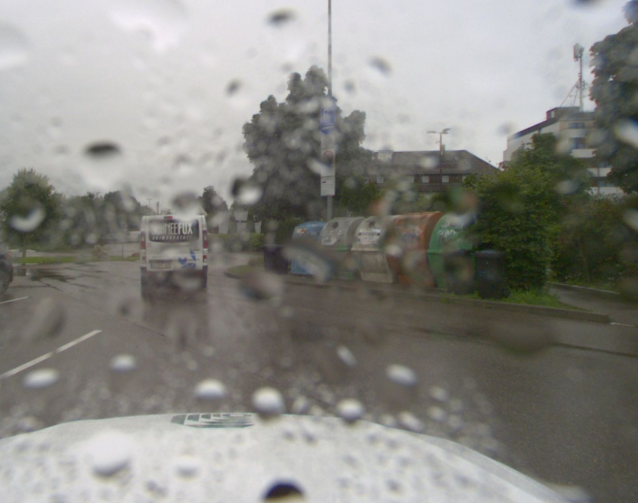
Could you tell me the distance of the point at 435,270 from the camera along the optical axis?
1193 cm

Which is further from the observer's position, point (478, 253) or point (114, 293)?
point (114, 293)

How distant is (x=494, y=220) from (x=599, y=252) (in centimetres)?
744

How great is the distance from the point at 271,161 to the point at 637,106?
10008mm

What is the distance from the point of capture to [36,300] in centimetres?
978

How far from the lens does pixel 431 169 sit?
219 ft

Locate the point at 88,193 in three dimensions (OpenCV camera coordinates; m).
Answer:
(-26.65, -6.57, 52.54)

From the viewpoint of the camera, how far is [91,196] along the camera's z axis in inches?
2057

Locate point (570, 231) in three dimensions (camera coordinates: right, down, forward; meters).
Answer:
(7.12, -0.63, 16.77)

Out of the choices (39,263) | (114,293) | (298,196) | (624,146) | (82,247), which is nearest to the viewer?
(114,293)

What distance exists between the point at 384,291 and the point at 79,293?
724 cm

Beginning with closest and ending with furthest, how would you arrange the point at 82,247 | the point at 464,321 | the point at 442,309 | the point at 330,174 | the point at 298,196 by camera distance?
the point at 464,321 → the point at 442,309 → the point at 330,174 → the point at 298,196 → the point at 82,247

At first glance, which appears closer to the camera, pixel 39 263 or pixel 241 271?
pixel 241 271

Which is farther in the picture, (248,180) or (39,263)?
(39,263)

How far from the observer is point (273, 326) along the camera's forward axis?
7.71 meters

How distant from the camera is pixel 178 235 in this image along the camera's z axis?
15.0 metres

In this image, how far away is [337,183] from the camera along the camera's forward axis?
51.8ft

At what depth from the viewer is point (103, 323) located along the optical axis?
7.51 meters

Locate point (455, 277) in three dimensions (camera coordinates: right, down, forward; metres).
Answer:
(2.58, 0.50, 10.91)

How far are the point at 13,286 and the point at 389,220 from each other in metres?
9.69

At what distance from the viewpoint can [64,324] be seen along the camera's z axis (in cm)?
728

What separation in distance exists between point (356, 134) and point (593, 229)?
794 centimetres

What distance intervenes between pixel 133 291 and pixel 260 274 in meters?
4.47
